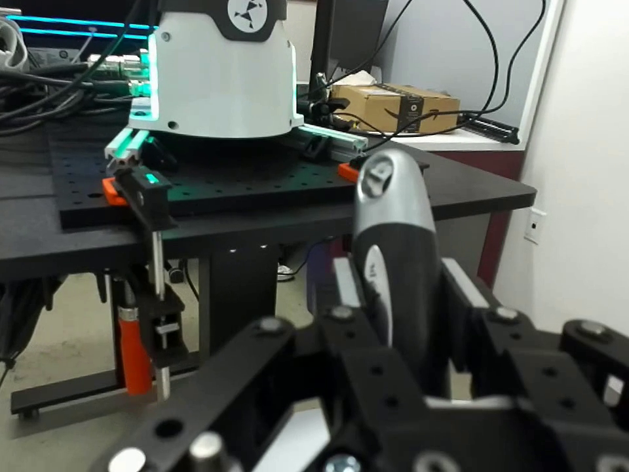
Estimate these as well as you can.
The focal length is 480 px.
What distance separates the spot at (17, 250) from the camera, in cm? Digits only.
27.6
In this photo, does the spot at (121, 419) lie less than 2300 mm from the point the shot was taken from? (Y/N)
Y
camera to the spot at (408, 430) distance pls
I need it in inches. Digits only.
3.1
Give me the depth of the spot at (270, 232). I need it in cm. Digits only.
34.6
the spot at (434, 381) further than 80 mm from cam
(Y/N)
Y
